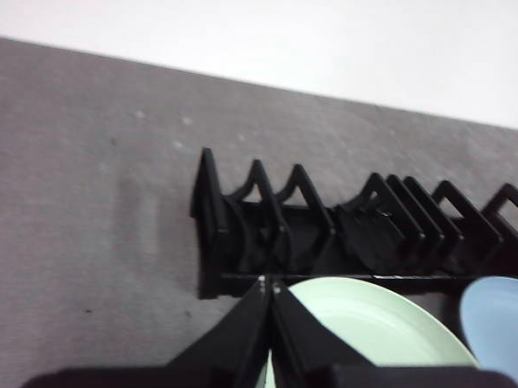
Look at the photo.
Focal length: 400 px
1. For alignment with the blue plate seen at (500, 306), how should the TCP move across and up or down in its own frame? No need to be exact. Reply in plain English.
It's 0.25 metres right and 0.18 metres down in the gripper's frame.
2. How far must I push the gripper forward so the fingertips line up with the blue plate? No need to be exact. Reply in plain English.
Roughly 0.26 metres.
